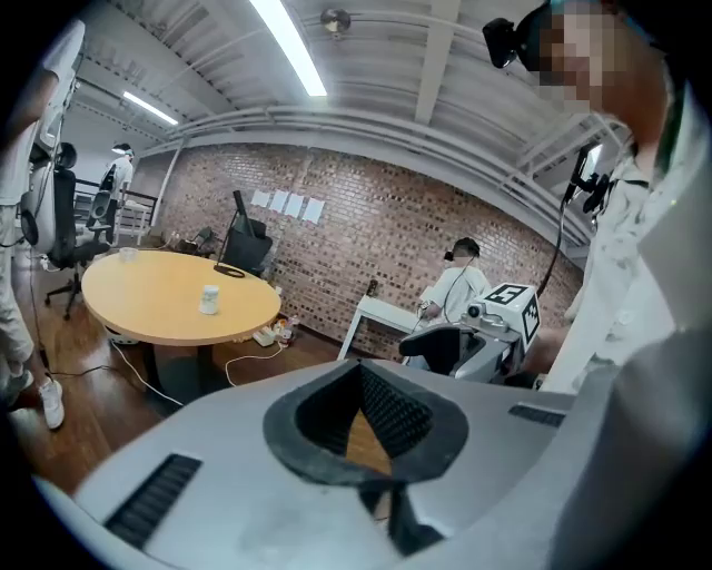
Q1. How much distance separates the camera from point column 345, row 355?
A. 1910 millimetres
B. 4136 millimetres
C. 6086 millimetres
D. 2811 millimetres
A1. A. 1910 millimetres

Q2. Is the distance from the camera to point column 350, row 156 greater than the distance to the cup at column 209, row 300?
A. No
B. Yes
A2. B. Yes

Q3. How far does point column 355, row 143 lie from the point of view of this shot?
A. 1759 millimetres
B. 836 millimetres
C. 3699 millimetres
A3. A. 1759 millimetres

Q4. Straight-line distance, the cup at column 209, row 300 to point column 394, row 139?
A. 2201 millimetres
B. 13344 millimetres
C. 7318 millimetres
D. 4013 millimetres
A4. A. 2201 millimetres

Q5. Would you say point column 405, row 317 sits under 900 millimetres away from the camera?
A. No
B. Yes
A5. A. No

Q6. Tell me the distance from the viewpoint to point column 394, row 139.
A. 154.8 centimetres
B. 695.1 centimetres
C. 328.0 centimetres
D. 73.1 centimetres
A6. A. 154.8 centimetres

